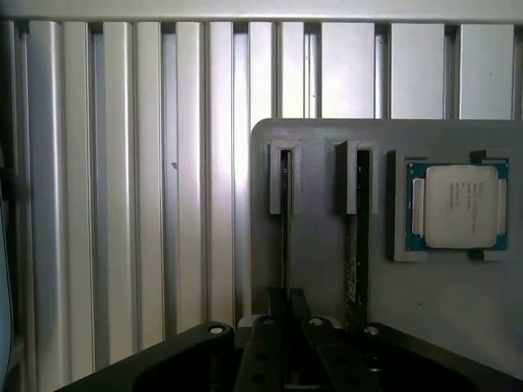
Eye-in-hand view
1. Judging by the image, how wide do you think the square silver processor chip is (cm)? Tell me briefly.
3.8 centimetres or so.
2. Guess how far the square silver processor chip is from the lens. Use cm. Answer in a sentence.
That's 16.1 centimetres.
